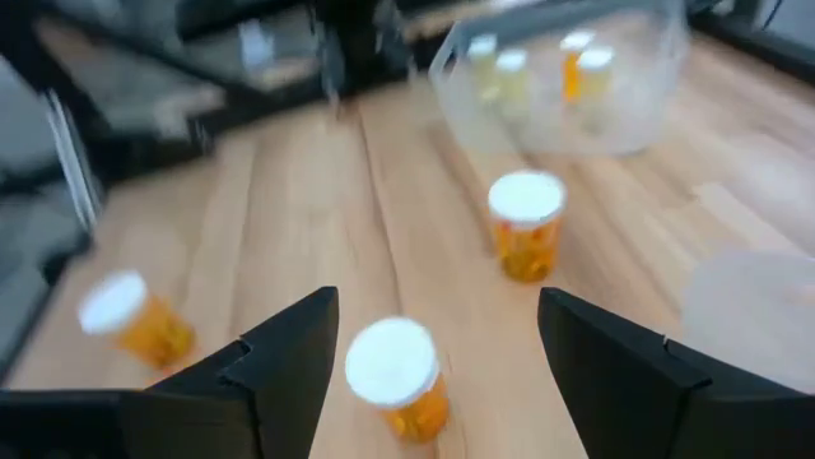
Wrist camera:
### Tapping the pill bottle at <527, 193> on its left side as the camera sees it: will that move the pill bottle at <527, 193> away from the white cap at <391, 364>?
yes

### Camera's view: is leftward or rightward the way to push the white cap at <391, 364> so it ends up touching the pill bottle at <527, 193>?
rightward

